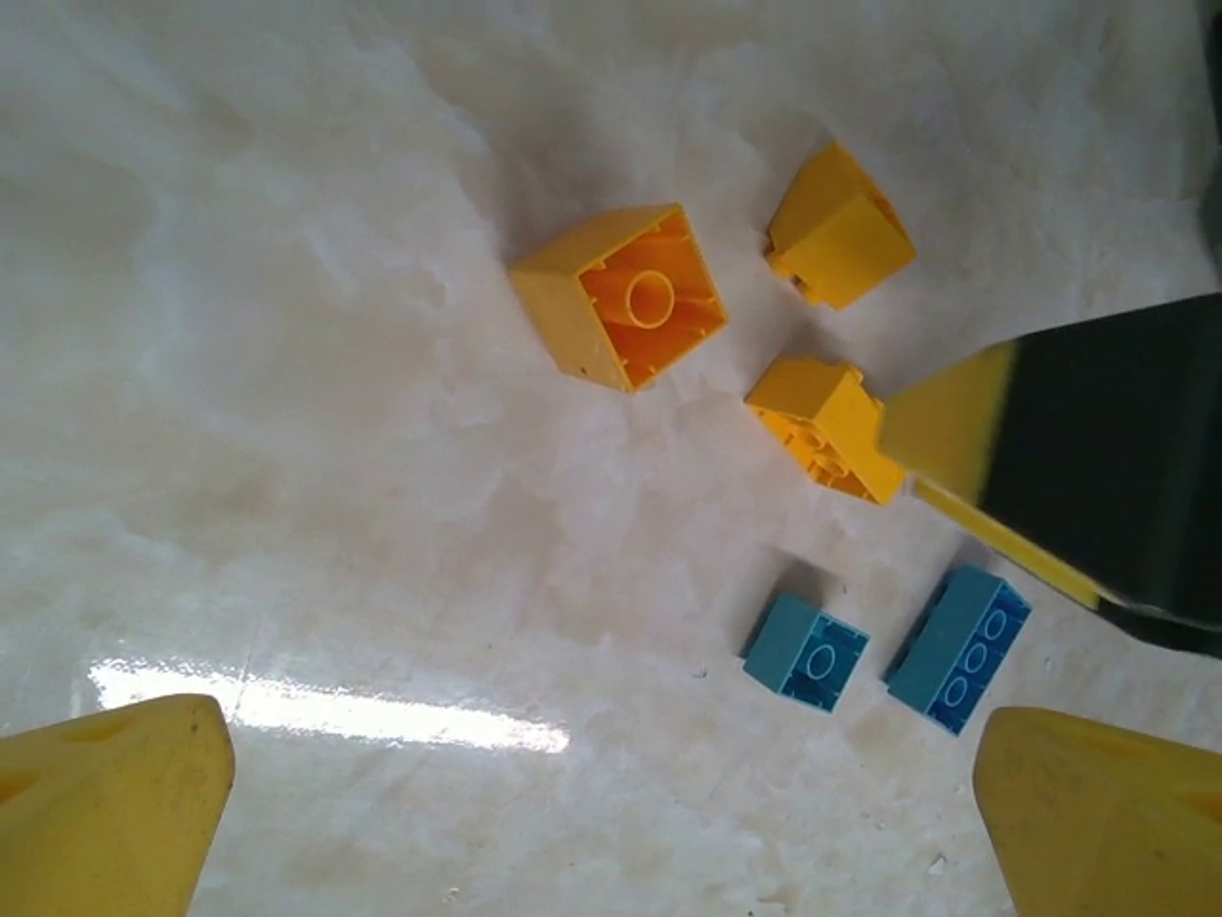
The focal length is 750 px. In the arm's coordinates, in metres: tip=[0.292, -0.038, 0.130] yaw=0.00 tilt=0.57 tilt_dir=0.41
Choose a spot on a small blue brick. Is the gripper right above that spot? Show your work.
Small blue brick: pixel (948, 660)
Going straight down, the gripper lands at: (369, 504)
Error right in the picture ~ 0.216 m
Error up in the picture ~ -0.090 m
Picture right, in the arm's axes = (cos(yaw), sin(yaw)) = (cos(0.00), sin(0.00)) = (1.000, 0.000)
Picture up, in the arm's axes = (-sin(yaw), cos(yaw)) = (0.000, 1.000)
Move = error right * picture right + error up * picture up = 0.216 * (1.000, 0.000) + (-0.090) * (0.000, 1.000) = (0.216, -0.090) m
New position = tip + move = (0.292, -0.038) + (0.216, -0.090) = (0.508, -0.128) m
Distance to move = sqrt(0.216**2 + (-0.090)**2) = 0.234 m
Lined up (within 0.02 m)? 0.234 >= 0.02, so no
